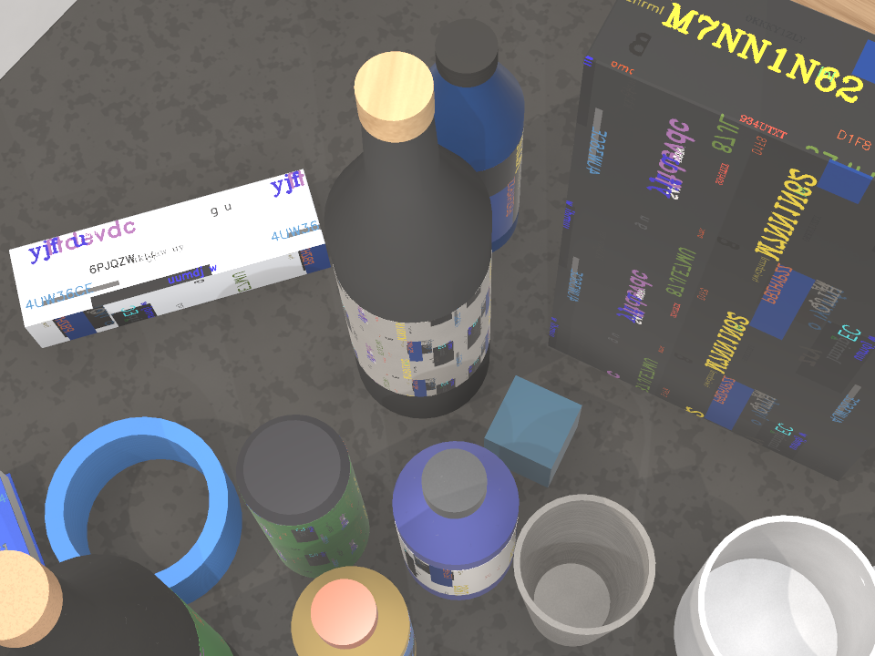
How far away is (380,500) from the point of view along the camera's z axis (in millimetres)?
799

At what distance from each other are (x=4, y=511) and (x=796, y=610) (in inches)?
16.67

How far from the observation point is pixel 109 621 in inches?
21.59

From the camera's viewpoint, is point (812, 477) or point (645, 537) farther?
point (812, 477)

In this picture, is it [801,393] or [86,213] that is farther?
[86,213]

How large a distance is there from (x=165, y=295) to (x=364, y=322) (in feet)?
0.559

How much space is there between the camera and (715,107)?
0.527 meters

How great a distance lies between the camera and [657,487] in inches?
31.38

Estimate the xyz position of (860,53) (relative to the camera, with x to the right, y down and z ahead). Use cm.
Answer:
(15.6, -10.1, 53.4)

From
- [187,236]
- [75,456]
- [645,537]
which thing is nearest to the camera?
[645,537]

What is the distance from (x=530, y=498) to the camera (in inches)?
31.37

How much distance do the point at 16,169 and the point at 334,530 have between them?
0.334 m

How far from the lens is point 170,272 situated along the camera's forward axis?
81.2 centimetres

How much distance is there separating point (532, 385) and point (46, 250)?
28.5 centimetres

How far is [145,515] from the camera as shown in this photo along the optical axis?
0.800m

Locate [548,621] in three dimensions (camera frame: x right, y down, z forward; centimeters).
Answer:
(5.1, 13.6, 67.1)

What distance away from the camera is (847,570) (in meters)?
0.714
